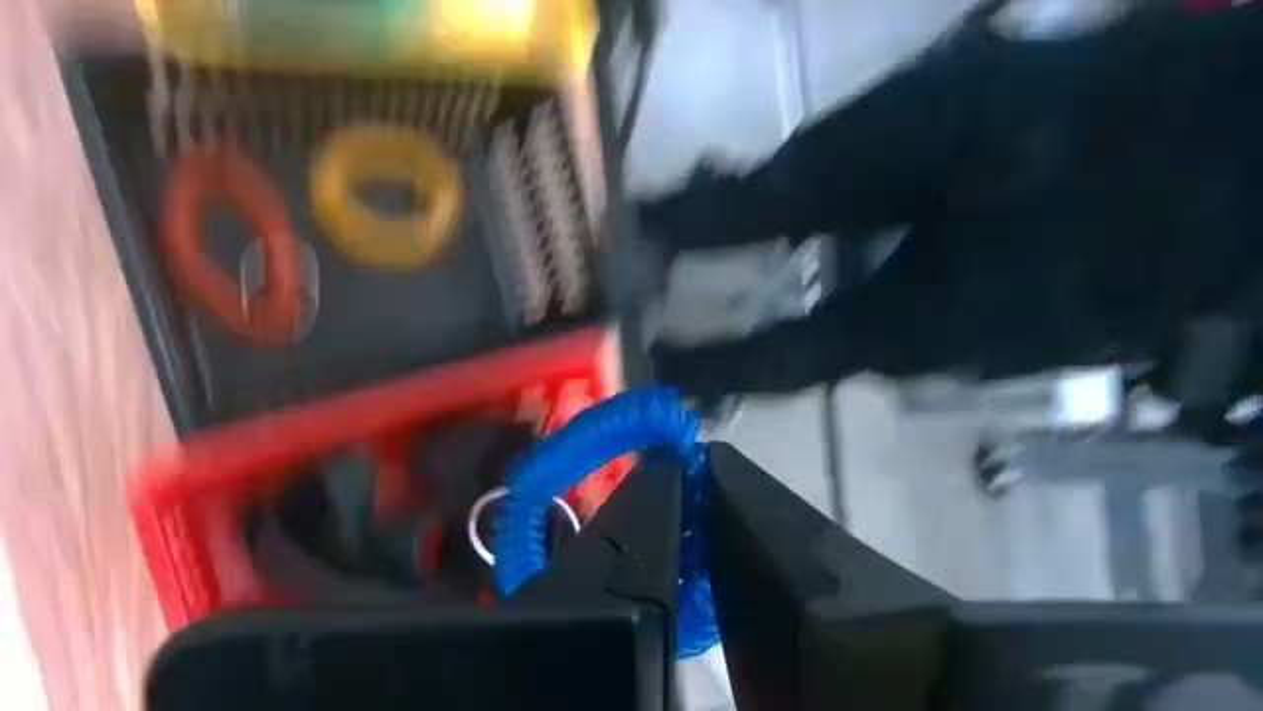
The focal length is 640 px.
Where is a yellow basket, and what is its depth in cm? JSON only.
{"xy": [523, 40], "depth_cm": 22.7}
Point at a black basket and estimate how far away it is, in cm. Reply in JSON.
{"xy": [401, 322], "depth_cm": 26.2}
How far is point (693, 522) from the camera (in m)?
0.09
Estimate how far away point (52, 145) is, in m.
0.20
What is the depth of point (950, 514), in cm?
183.6
